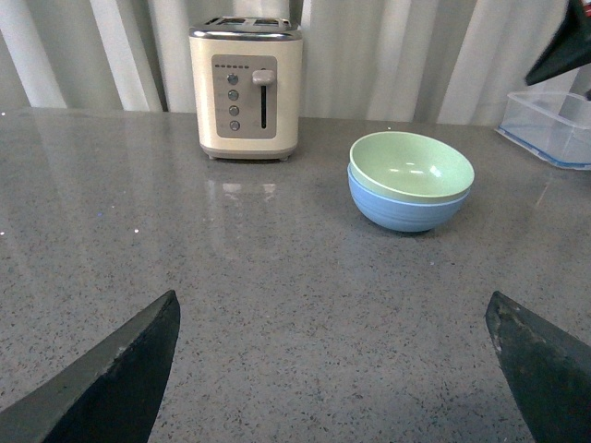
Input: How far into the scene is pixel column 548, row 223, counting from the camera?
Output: 44.9 cm from the camera.
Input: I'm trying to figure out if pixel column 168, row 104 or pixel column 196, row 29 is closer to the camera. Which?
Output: The nearer one is pixel column 196, row 29.
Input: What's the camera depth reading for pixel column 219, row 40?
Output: About 46.2 cm.
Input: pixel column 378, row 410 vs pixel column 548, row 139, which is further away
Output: Pixel column 548, row 139, it's more distant.
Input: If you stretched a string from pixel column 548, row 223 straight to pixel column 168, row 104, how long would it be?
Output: roughly 71.3 cm
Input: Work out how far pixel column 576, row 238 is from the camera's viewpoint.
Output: About 42.3 cm from the camera.
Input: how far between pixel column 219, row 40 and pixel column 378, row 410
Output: Somewhere around 44.5 cm.
